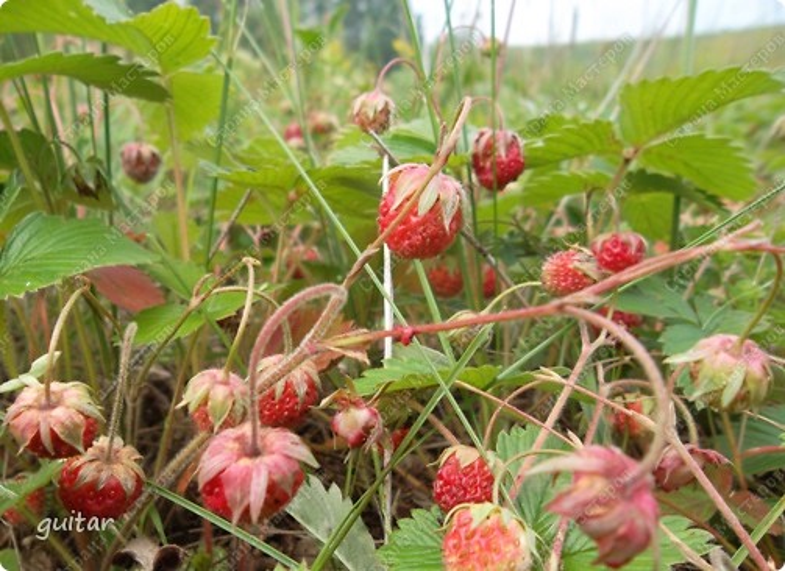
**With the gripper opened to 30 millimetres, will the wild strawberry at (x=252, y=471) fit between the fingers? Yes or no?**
yes

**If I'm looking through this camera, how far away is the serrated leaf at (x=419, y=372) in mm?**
Around 219 millimetres.

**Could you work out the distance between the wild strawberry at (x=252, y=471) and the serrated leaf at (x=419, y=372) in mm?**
Best guess: 40 millimetres.

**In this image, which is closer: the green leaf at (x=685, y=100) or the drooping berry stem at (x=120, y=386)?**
The drooping berry stem.

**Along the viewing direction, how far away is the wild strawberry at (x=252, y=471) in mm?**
The wild strawberry at (x=252, y=471) sits about 189 millimetres away.

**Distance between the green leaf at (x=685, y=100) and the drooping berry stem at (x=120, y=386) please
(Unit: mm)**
Roughly 138 millimetres.

